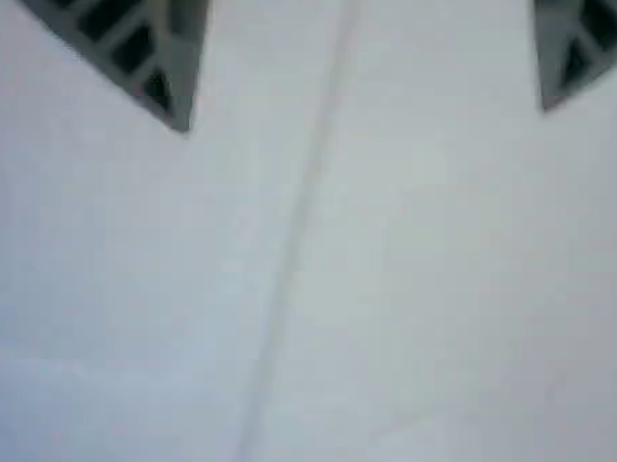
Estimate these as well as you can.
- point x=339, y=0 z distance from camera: 0.194 metres
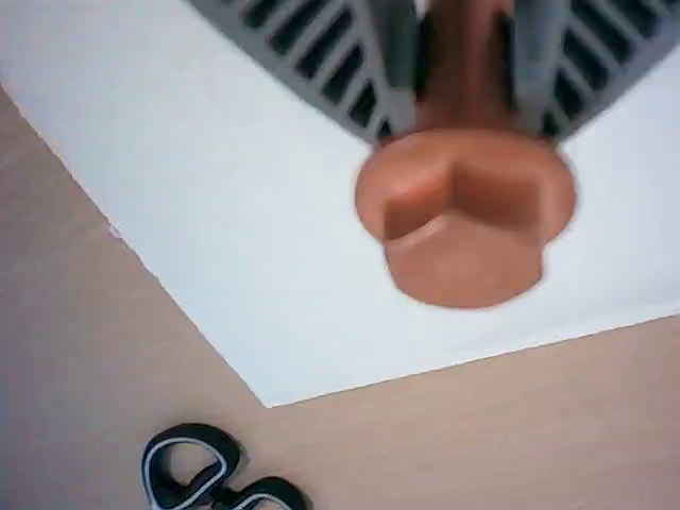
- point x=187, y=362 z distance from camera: 0.263 metres
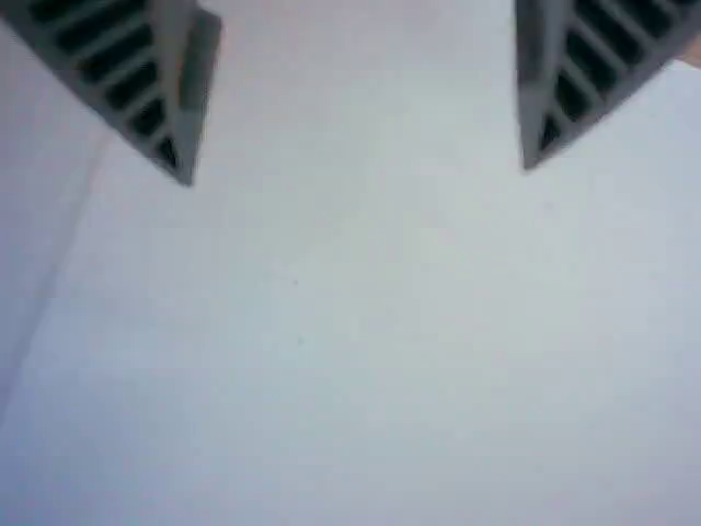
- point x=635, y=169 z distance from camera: 0.220 metres
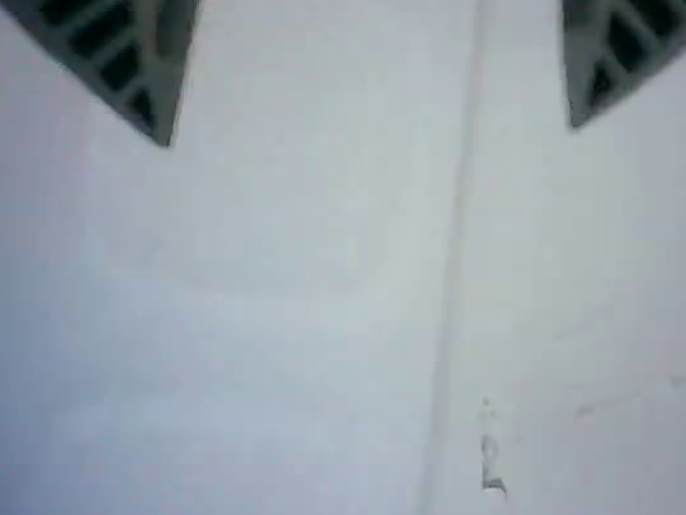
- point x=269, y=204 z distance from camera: 0.202 metres
